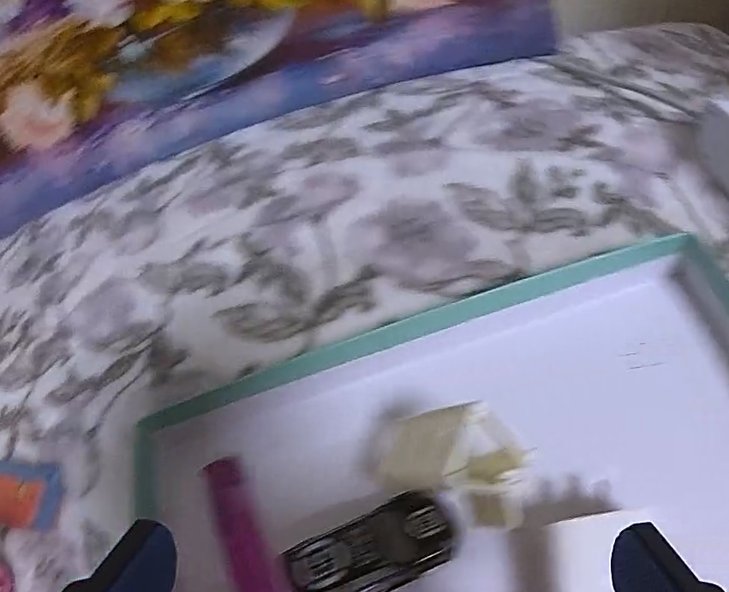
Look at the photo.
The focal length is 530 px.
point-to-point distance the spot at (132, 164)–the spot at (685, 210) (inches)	16.9
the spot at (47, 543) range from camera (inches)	9.6
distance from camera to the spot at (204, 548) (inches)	8.6
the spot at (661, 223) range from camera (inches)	10.3
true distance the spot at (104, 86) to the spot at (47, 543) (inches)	13.6
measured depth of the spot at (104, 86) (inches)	14.9
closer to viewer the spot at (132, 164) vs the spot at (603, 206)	spot at (603, 206)
